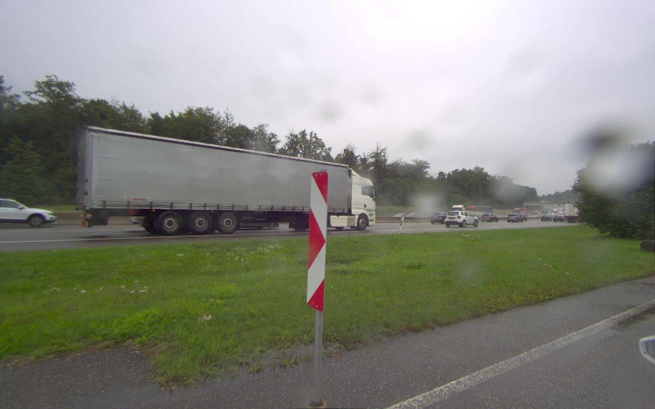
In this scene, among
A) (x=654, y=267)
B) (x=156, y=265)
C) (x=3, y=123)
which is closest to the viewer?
(x=156, y=265)

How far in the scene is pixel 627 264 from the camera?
8396 mm

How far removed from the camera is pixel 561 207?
68.2 meters

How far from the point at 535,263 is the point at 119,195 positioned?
14057 mm

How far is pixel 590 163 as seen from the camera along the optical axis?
20044 millimetres

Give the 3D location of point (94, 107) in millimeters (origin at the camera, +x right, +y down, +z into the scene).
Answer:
(-8584, -3477, 12232)

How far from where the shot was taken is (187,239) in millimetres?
11363

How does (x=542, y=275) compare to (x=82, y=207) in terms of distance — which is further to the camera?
(x=82, y=207)

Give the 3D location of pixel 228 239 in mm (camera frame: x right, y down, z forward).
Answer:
(-3480, 1055, 11505)

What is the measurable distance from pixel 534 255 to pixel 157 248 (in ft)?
34.1

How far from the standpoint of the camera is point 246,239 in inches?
465

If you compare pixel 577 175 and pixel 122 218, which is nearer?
pixel 122 218

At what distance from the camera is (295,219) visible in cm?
1858

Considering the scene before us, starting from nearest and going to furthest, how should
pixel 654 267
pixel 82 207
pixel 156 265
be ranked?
1. pixel 156 265
2. pixel 654 267
3. pixel 82 207

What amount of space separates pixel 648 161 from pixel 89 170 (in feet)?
88.7

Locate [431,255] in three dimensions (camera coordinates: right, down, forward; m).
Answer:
(2.90, 1.33, 9.58)

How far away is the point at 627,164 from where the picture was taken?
1877 centimetres

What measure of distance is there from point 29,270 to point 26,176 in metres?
64.9

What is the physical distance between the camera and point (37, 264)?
23.0 feet

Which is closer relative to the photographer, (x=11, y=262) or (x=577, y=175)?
(x=11, y=262)

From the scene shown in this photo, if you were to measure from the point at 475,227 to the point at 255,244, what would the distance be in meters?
17.9

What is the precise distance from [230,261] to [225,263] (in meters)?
0.26

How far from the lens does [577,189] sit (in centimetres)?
2036
